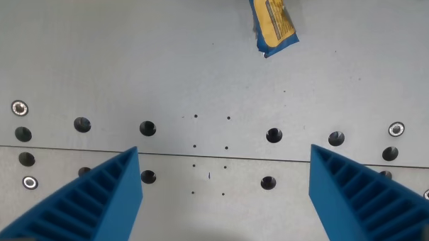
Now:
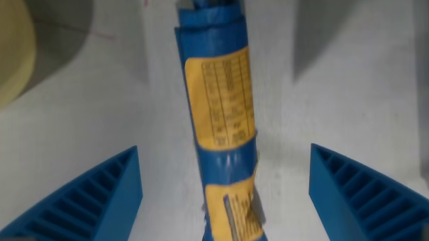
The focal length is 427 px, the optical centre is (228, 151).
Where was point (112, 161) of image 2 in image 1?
on the gripper
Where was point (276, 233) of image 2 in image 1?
[304, 40]
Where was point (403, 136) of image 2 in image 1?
out of view
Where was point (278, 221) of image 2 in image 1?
[304, 30]
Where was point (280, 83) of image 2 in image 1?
out of view
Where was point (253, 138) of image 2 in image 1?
out of view
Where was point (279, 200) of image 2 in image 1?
[302, 14]
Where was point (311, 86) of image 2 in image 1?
out of view
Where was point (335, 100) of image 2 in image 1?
out of view
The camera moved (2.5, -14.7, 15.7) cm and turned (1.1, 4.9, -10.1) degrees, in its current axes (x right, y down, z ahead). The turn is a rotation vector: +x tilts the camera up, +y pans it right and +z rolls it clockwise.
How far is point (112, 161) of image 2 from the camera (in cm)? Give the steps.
Same point in image 1: it moves with the camera, so can't triangulate
Estimated depth: about 13.7 cm
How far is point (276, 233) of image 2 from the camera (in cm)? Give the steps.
Same point in image 1: (304, 40)
Lens distortion: small
Corrected for the turn = (304, 40) rotated by (-1.1, -4.9, 10.1) degrees = (284, 62)
Disparity in y = 62 - 233 = -171 px
Pixels from centre = 62 - 151 = -89 px
Depth = (focal length * move down - pixels from centre * move ahead) / disparity = (427 * (-14.7) - (-89) * 15.7) / (-171) = (-6276.9 - (-1397.3)) / (-171) = -4879.6 / (-171) = 28.5 cm
